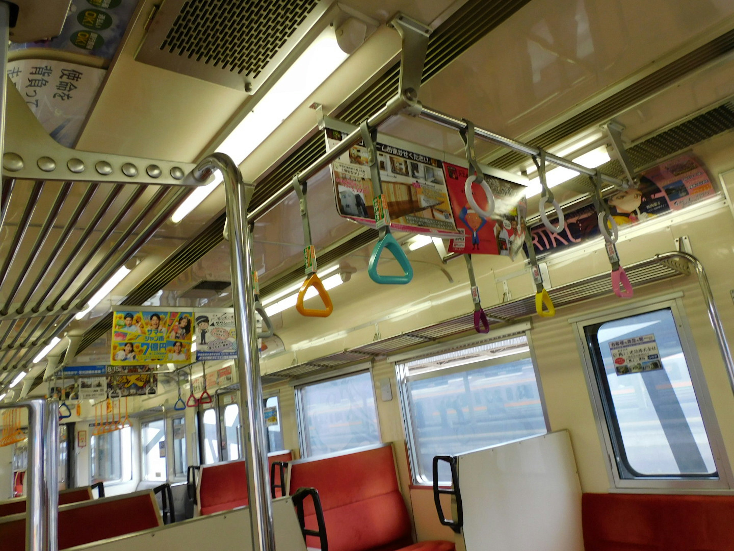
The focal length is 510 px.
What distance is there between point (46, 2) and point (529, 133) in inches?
106

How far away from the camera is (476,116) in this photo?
2.89 meters

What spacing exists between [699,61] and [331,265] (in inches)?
141

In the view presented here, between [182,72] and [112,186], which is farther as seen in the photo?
[182,72]

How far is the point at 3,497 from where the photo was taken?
1199 cm

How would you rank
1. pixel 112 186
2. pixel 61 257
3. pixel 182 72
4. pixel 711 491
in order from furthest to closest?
1. pixel 61 257
2. pixel 711 491
3. pixel 182 72
4. pixel 112 186

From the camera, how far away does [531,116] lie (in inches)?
114

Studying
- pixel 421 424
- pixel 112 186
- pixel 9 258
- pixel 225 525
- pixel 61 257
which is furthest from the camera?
pixel 421 424

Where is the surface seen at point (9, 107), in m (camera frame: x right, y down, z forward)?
(-0.76, -0.36, 1.07)

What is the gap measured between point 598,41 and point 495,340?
3571 millimetres

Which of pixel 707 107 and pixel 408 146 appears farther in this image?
pixel 707 107

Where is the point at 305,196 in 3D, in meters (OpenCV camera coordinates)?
(-0.35, -0.44, 2.86)

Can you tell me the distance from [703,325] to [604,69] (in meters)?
2.29

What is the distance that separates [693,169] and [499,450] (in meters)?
2.54

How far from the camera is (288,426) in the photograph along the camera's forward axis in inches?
322

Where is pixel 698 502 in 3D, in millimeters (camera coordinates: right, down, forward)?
(2426, 1663, 3707)

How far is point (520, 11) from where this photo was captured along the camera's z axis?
6.91 feet

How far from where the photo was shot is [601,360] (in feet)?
14.7

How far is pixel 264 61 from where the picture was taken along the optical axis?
2.15 meters

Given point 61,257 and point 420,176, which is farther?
point 61,257

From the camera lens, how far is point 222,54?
6.91ft

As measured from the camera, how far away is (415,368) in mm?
6352

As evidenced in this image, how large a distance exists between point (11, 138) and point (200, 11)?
108cm
